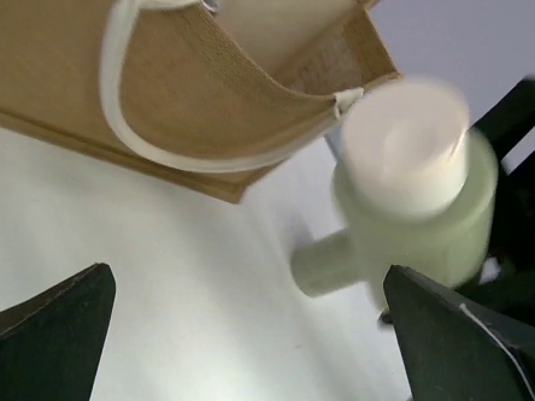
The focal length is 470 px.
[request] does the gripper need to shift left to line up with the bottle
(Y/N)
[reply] N
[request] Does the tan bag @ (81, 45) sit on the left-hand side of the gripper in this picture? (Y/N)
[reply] Y
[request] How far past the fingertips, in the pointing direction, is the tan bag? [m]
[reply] ~0.229m
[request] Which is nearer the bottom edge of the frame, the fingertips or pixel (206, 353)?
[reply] pixel (206, 353)
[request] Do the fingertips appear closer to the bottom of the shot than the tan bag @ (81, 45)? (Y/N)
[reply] Y
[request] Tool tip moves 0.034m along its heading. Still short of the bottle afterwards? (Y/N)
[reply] Y
